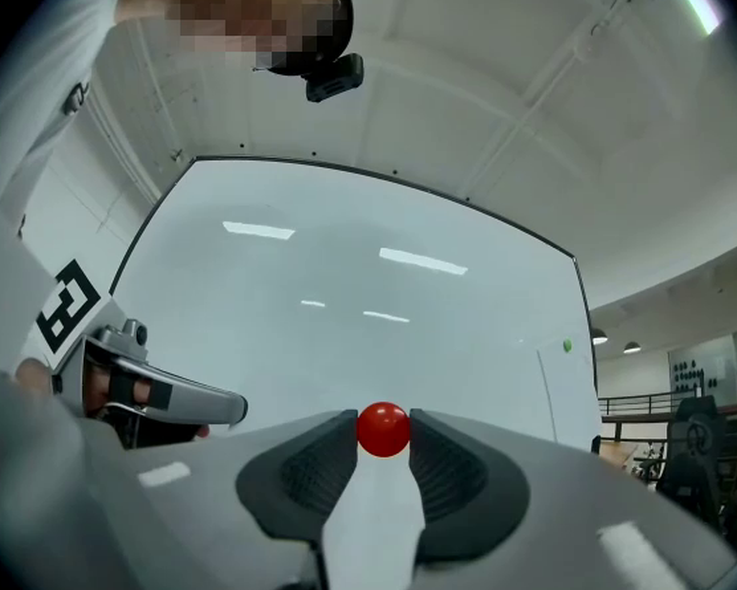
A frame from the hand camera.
> Range to the glossy red magnet near (383, 428)? Use a full sentence.
From the lens, the glossy red magnet near (383, 428) is about 10.0 cm away.
> Between point (402, 477) and point (540, 418), how much farther out is the latter? Use a full sentence.
Compared with point (402, 477), point (540, 418) is farther from the lens by 5.3 cm.
> Depth reading at point (391, 447)? Use a full sentence.
Point (391, 447) sits 9.8 cm from the camera.
